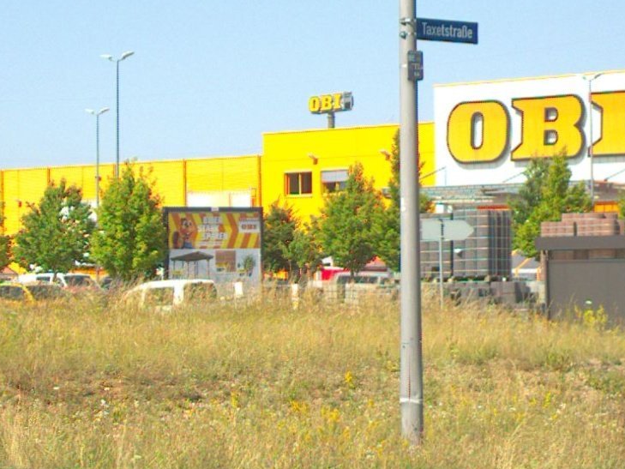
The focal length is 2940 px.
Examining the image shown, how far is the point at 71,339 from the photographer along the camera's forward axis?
3162cm

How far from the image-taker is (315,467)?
709 inches

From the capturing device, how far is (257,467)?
1821cm

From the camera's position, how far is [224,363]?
31741 millimetres

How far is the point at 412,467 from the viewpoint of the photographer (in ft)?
58.9

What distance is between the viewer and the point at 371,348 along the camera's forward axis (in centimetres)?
3321
